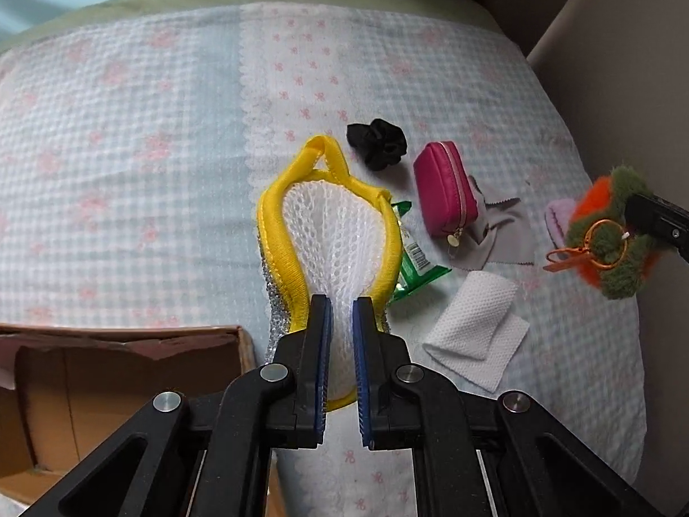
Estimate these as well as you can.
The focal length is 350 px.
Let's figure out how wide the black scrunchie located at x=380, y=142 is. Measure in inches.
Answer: It's about 2.4 in across.
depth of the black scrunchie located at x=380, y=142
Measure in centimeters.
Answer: Around 37.9 cm.
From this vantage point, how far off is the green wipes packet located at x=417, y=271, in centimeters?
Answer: That's 32.6 cm.
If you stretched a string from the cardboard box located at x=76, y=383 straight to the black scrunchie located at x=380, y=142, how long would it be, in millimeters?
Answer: Close to 430 mm.
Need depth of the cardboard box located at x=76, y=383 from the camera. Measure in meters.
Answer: Looks like 0.253 m.
